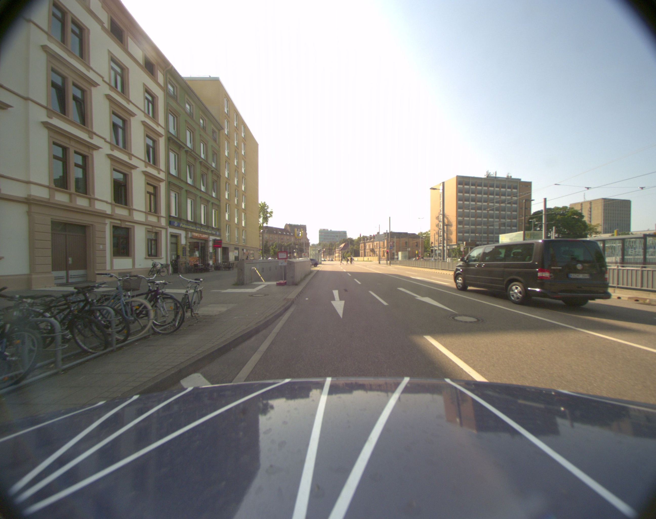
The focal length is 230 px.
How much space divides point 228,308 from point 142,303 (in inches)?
134

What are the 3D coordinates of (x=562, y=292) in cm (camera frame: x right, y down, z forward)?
(547, 71, 540)

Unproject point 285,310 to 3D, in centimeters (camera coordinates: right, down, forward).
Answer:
(-135, 147, 707)

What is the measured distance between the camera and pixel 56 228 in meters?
12.6

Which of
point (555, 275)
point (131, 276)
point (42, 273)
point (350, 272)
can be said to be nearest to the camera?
point (555, 275)

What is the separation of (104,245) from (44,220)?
2.97 meters

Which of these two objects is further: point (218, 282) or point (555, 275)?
point (218, 282)

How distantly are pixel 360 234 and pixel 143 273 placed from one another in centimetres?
3631

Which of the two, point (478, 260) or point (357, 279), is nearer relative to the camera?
point (478, 260)

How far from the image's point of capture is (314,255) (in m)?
55.6

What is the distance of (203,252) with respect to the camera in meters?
24.9

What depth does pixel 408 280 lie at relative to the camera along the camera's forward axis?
15.5 metres

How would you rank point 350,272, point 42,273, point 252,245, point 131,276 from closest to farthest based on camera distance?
point 42,273 < point 131,276 < point 350,272 < point 252,245

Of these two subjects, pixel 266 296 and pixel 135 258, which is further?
pixel 135 258

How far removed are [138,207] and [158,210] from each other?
1.86 metres

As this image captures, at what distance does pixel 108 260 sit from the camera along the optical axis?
13621 millimetres

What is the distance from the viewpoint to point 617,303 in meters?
5.32

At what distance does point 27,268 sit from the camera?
32.6 feet

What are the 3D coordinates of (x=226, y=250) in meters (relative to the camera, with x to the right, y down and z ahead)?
(-13.59, -1.56, 30.41)

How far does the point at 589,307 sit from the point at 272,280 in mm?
16646

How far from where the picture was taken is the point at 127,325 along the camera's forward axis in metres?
4.17

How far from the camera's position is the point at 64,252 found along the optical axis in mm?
11517

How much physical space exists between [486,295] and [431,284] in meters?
3.70
